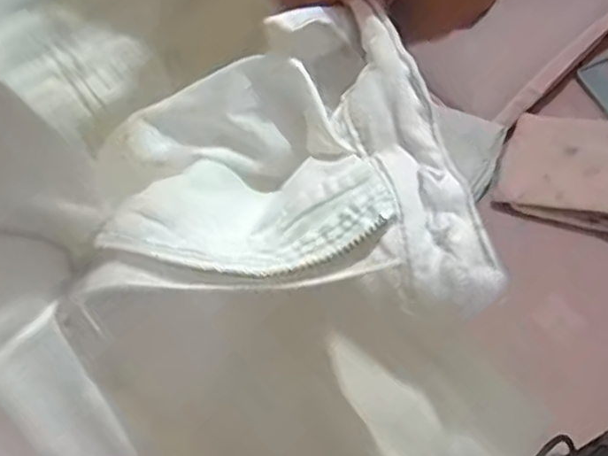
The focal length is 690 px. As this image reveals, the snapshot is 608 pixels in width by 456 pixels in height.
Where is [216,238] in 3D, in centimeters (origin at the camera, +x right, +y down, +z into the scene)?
(-3.2, 0.4, 27.2)

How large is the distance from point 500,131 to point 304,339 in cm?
77.3

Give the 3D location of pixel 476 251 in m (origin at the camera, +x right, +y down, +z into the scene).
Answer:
(0.068, 0.009, 0.262)

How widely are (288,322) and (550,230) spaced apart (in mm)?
713

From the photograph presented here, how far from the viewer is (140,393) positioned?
286mm

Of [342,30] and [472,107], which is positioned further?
[472,107]

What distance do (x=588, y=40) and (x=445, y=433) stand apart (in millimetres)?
764

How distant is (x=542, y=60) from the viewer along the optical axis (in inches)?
40.02

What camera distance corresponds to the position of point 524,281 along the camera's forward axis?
905 mm

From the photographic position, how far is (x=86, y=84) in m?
0.38

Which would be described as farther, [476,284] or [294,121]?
[294,121]

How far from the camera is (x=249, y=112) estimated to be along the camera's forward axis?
302mm

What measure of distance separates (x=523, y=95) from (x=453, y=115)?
13.8cm

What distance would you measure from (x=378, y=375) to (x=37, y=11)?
269 mm

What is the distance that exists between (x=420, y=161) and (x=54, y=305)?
0.467ft

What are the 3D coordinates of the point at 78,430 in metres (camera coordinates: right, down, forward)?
(-0.077, 0.071, 0.258)

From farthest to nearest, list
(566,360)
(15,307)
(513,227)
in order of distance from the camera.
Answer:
(513,227)
(566,360)
(15,307)

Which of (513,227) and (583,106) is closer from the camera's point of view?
(513,227)

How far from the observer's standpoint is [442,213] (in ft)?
0.88

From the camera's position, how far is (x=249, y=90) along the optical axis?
11.82 inches

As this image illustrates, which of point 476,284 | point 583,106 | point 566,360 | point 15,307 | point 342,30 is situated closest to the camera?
point 15,307

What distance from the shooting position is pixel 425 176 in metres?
0.27

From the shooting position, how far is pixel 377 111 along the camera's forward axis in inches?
11.01
